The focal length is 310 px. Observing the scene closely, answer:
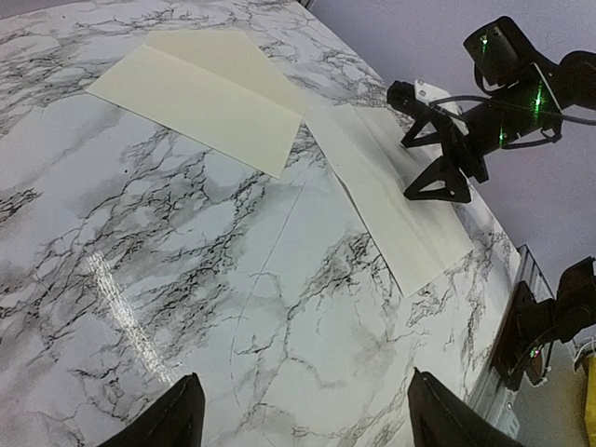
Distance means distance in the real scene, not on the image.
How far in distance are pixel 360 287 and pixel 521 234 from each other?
0.456 m

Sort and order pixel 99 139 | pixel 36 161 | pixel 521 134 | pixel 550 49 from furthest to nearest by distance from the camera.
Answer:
pixel 550 49
pixel 521 134
pixel 99 139
pixel 36 161

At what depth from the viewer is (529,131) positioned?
26.8 cm

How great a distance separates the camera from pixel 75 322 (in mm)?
161

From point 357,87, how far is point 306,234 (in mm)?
307

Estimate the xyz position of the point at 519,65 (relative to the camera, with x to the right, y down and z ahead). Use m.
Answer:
(0.218, -0.166, 0.237)

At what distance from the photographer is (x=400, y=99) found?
29.3 cm

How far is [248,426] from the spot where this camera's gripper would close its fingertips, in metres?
0.125

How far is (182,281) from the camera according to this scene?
21.0 cm

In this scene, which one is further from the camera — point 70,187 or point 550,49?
point 550,49

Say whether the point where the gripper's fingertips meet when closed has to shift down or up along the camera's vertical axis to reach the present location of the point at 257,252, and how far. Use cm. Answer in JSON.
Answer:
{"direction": "up", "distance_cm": 3.5}

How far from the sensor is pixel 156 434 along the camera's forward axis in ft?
0.197

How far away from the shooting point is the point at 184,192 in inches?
9.57

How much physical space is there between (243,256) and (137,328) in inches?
3.86

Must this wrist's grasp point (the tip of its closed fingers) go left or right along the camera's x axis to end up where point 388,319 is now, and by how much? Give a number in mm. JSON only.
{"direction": "right", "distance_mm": 78}

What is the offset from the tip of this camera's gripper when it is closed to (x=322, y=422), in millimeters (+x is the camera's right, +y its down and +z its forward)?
(13, 91, 112)

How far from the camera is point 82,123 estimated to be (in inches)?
8.75

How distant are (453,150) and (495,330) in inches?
9.55

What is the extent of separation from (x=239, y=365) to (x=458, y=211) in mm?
376

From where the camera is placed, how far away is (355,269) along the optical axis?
28.6cm

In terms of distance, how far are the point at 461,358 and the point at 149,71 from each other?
1.527 feet

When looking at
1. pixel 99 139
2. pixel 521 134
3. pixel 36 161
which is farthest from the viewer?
pixel 521 134

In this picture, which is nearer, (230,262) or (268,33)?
(230,262)

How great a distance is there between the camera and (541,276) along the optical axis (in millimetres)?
507

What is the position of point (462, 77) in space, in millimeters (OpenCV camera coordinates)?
(292, -280, 483)

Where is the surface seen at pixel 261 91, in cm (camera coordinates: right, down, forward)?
(-5.1, -16.4, 34.7)

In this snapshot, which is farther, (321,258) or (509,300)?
(509,300)
